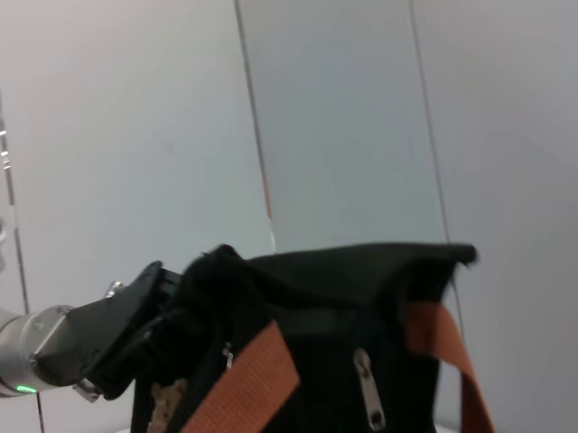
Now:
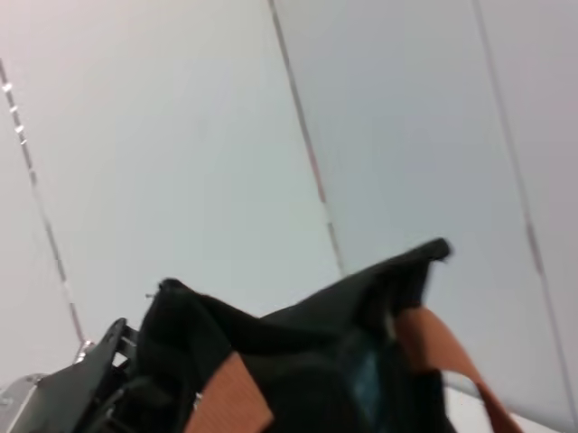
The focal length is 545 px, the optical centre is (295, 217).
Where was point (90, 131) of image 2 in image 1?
[69, 144]
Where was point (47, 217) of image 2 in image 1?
[16, 219]
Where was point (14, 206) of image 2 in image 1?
out of view
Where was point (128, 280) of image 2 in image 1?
[85, 287]
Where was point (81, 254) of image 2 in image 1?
[44, 258]
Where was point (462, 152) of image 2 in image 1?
[401, 193]
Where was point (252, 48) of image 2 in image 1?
[223, 92]
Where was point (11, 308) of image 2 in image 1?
out of view
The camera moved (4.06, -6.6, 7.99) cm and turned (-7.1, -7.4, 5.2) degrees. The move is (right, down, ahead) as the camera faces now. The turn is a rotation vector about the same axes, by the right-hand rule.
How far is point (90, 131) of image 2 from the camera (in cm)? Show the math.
Match in image 1: (69, 144)
Lens distortion: small
Corrected for the turn = (69, 144) rotated by (7.1, 7.4, -5.2) degrees = (135, 96)
Disparity in x = 135 - 90 = 45 px
Pixels from centre = 135 - 295 = -160 px
Depth = (focal length * move right - pixels from centre * move ahead) / disparity = (545 * 4.06 - (-160) * 7.99) / 45 = (2212.7 - (-1278.4)) / 45 = 3491.1 / 45 = 77.6 cm
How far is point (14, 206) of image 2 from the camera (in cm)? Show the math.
Match in image 1: out of view, so can't triangulate
Depth ≈ 72.5 cm
